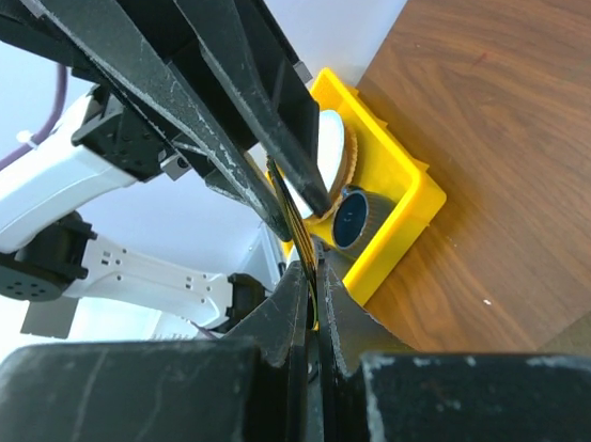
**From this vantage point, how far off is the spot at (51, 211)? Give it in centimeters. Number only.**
35.2

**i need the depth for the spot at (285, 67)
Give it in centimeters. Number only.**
17.1

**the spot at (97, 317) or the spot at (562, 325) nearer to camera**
spot at (562, 325)

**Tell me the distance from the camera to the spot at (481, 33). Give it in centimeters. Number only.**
48.7

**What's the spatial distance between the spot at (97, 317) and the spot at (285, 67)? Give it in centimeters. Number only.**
123.8

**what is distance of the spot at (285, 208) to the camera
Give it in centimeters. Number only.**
12.4

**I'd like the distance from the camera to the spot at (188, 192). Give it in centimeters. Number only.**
83.4

